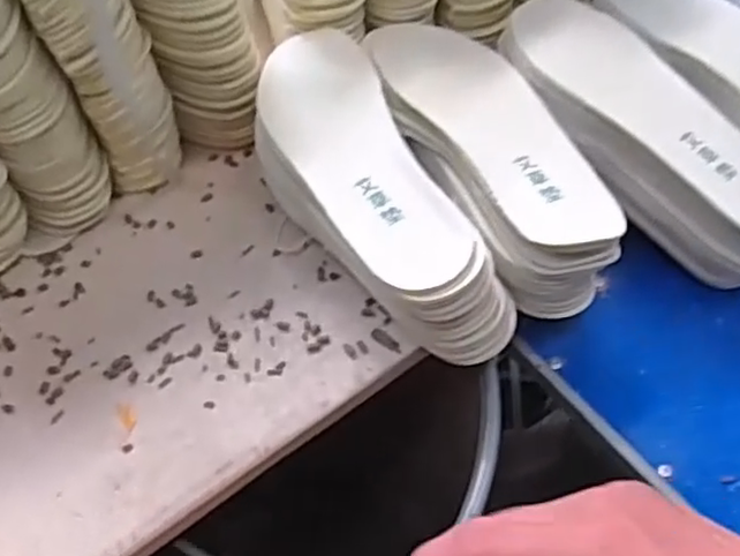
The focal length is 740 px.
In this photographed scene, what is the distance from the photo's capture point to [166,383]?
469 mm

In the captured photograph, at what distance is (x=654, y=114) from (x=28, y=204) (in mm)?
444

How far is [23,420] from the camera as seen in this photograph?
457 mm

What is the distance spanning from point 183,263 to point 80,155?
0.104 metres

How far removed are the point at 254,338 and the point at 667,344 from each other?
284 mm

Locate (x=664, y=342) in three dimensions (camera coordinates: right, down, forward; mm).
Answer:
(204, 44, 511)

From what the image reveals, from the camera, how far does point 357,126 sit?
49.0 centimetres

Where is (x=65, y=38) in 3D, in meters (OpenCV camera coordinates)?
(-0.182, -0.143, 0.441)

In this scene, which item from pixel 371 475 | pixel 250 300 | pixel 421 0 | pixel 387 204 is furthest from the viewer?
pixel 371 475

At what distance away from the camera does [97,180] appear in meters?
0.539

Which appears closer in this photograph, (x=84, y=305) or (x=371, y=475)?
(x=84, y=305)

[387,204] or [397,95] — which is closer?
[387,204]

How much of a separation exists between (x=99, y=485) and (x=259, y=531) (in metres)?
0.493

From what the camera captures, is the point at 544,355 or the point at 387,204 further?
the point at 544,355

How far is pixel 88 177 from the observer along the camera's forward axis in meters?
0.531

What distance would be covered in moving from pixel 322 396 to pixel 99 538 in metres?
0.148

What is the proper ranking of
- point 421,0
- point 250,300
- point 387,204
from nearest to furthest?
point 387,204
point 250,300
point 421,0

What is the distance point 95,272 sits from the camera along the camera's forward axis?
52.6 centimetres

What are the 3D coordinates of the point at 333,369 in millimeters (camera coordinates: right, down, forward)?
(-23, 59, 471)

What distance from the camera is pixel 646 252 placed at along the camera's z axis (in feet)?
1.800

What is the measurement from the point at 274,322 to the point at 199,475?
11.2cm

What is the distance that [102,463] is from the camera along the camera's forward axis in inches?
17.15

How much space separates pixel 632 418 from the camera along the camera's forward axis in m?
0.481
